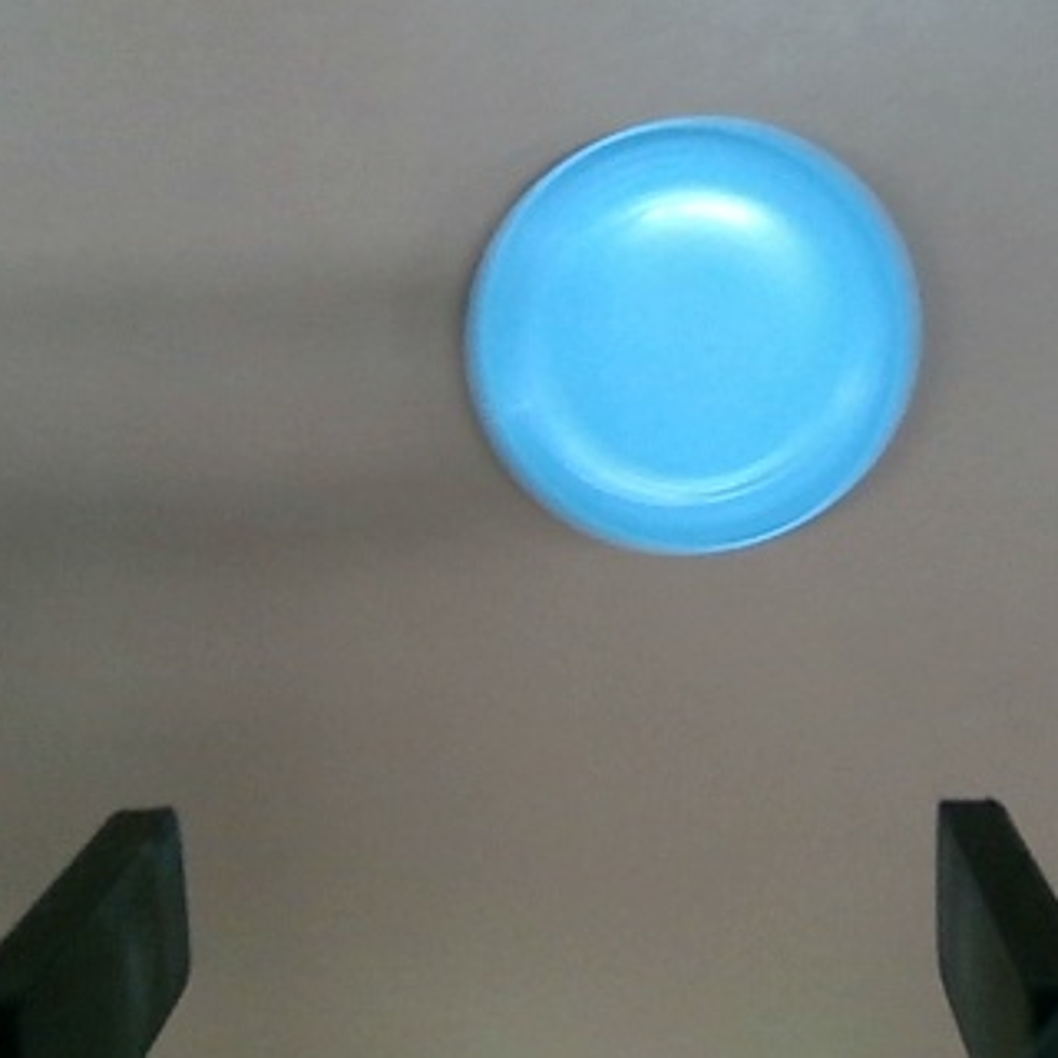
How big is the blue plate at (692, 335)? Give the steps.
True span ≈ 20.5 cm
Edges: (464, 335), (920, 335)
Span in pixels = 920 − 464 = 456 px
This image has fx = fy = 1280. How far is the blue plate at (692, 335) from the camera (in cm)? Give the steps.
Depth = focal length × true span / span in pixels = 1280 × 20.5 / 456 = 57.5 cm
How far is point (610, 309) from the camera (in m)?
0.589
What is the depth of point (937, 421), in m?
0.610
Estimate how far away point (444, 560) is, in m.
0.613
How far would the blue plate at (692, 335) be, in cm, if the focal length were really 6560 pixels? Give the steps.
Depth = focal length × true span / span in pixels = 6560 × 20.5 / 456 = 294.9 cm
